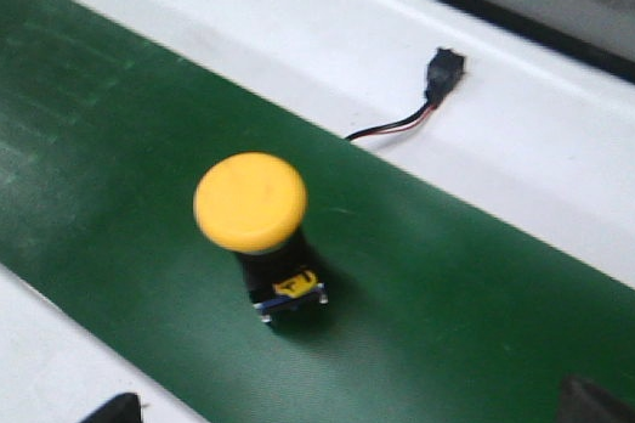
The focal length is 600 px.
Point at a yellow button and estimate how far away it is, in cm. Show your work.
Location: (249, 197)
Endpoints: (194, 202), (305, 202)
Size in pixels = 305 - 194 = 111 px
Actual size ≈ 3.6 cm
Depth = focal length * actual size / size in pixels = 600 * 3.6 / 111 = 19.5 cm
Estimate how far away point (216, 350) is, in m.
0.254
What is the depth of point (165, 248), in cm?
27.7
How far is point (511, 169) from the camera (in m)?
0.361
